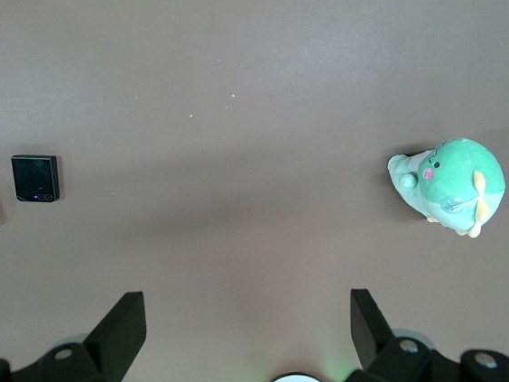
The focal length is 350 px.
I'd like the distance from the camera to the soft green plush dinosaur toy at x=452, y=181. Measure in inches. 17.4 inches
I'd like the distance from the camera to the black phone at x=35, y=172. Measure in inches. 24.3 inches
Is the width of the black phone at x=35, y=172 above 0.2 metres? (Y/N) N
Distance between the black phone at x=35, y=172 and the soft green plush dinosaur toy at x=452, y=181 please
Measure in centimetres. 67.3 centimetres
